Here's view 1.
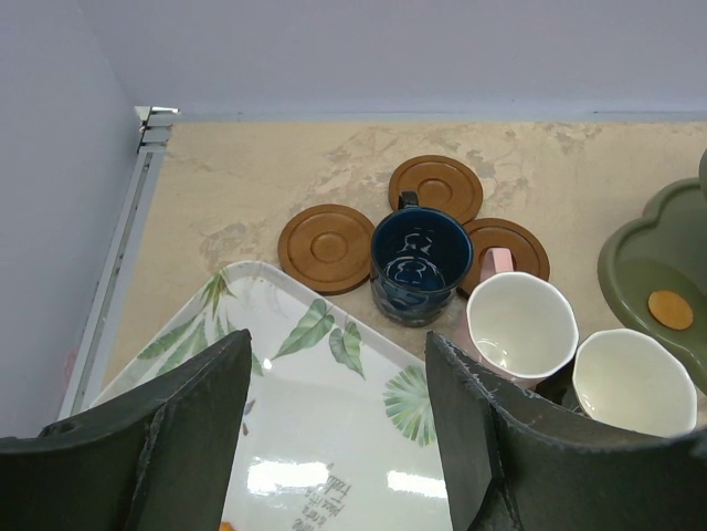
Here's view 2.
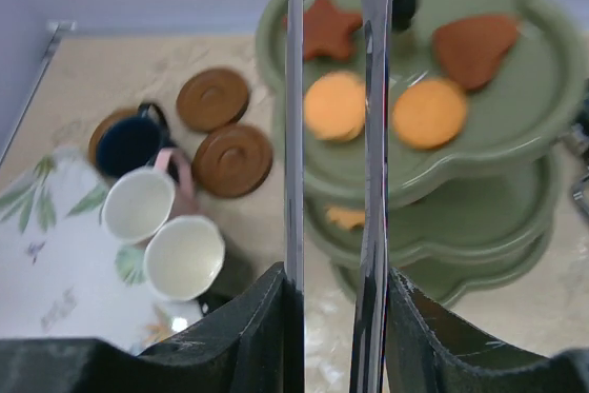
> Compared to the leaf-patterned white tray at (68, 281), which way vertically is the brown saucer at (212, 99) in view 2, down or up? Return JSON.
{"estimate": "up"}
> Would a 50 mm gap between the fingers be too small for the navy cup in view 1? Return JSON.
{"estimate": true}
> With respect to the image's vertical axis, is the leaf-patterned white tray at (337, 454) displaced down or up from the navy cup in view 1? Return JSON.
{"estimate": "down"}
